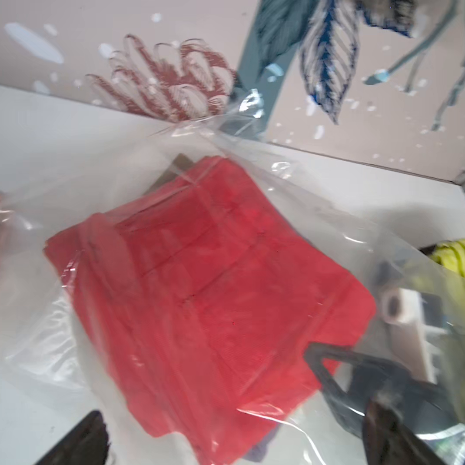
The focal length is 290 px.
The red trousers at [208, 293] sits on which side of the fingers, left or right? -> Looks like left.
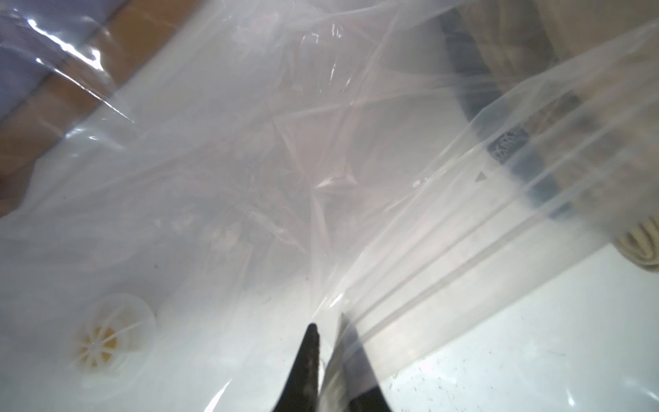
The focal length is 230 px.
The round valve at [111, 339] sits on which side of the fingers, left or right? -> Looks like left.
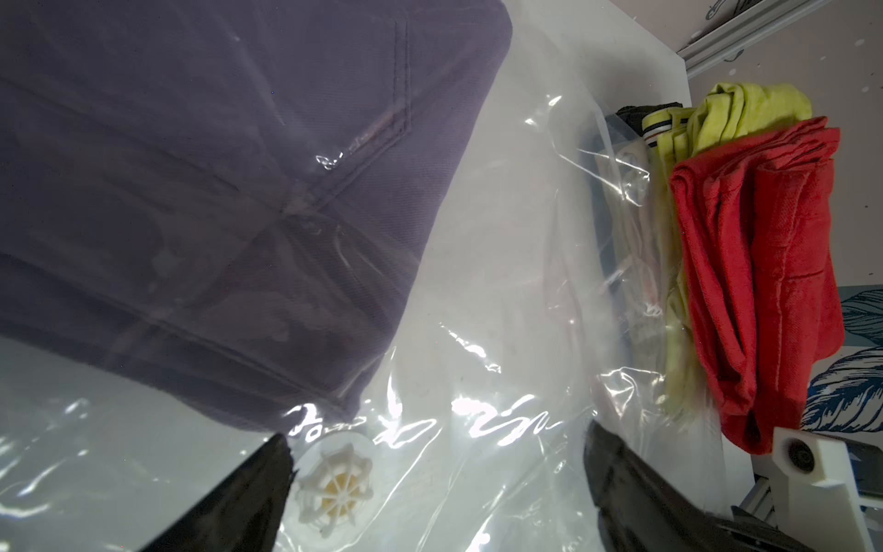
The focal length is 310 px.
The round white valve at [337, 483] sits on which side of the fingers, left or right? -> Looks like left.
